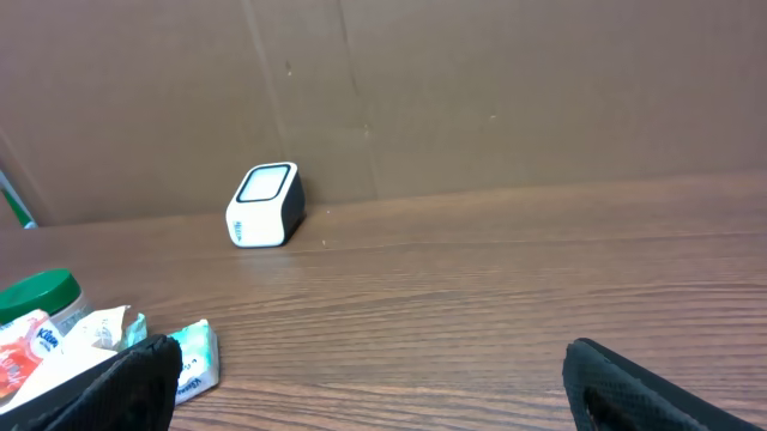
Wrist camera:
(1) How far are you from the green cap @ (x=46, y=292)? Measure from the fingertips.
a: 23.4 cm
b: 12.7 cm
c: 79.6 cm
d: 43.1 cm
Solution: d
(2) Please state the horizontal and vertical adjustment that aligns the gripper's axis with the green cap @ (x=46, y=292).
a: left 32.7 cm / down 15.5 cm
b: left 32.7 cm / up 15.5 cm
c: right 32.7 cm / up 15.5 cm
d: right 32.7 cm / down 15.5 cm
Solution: a
